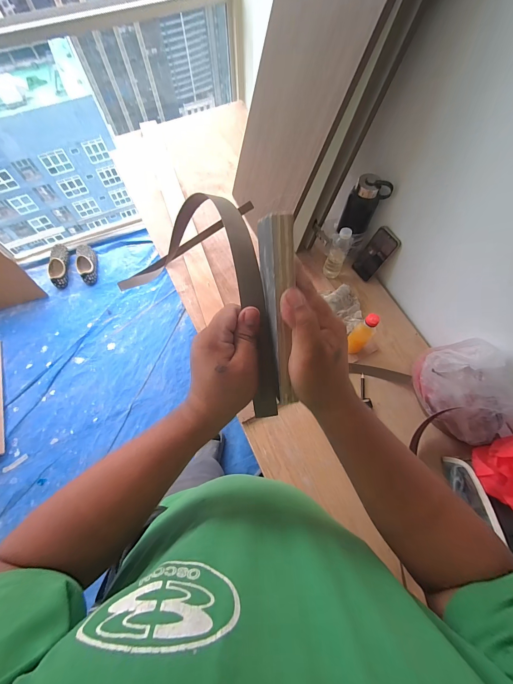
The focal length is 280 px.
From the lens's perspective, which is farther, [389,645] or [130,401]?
[130,401]

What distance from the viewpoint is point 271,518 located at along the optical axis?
289 mm

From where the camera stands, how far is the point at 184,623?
0.170 metres

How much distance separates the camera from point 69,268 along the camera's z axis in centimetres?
168.6

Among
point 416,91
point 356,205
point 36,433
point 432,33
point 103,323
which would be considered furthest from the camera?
point 103,323

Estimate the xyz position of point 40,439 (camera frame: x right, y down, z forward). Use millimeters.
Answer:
(-1029, 466, 1356)

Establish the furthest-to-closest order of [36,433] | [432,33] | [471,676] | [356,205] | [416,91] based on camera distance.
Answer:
[36,433] > [356,205] > [416,91] > [432,33] > [471,676]

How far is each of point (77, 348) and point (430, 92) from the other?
1.716 meters

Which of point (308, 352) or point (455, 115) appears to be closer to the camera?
point (308, 352)

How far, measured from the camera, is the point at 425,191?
2.397 ft

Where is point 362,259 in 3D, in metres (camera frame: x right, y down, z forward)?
(0.351, -0.272, 0.941)

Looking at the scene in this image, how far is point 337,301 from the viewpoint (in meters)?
0.876

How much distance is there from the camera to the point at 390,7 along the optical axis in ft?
1.550

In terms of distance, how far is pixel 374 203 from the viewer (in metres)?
0.804

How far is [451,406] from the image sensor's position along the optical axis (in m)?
0.713

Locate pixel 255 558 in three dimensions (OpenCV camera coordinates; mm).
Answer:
(-1, 178, 233)

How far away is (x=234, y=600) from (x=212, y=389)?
0.153m

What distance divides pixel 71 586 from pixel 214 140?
1407 mm

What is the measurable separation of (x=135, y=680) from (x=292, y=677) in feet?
0.272

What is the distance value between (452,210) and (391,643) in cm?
82.2

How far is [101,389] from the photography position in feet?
4.750

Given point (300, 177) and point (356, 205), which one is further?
point (356, 205)

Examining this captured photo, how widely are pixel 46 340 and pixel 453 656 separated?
188.0 centimetres
